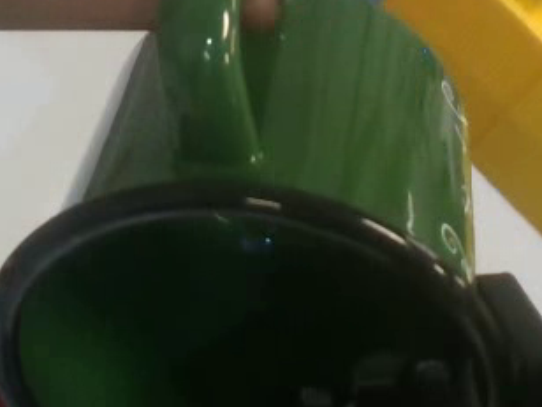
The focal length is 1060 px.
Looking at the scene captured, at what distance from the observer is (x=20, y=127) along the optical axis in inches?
18.95

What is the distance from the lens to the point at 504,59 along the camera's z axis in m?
0.874

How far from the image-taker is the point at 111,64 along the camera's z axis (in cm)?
52.2

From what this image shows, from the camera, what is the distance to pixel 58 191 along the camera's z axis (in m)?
0.473

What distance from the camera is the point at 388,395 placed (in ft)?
0.446
